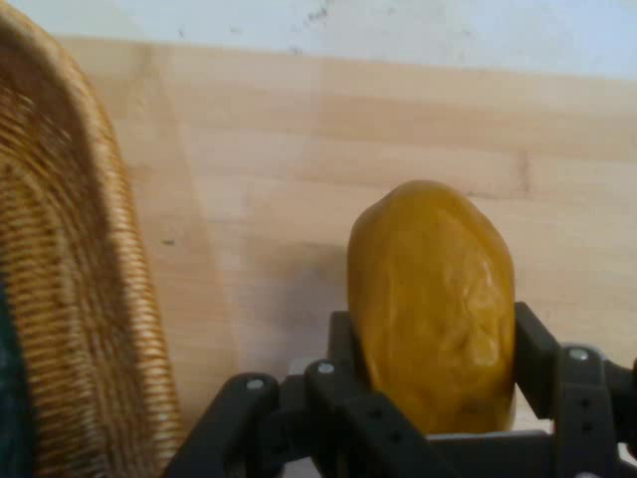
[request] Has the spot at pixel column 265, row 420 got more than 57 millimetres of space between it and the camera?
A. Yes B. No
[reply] A
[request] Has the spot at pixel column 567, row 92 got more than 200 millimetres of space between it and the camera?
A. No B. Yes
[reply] B
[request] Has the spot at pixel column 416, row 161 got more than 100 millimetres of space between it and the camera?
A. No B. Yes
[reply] B
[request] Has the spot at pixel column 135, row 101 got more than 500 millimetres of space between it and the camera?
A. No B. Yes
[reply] A
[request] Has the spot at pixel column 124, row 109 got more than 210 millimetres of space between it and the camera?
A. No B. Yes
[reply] B
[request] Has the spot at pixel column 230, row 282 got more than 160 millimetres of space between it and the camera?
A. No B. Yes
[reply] B
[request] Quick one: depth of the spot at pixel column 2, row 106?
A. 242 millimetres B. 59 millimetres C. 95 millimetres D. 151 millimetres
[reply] A
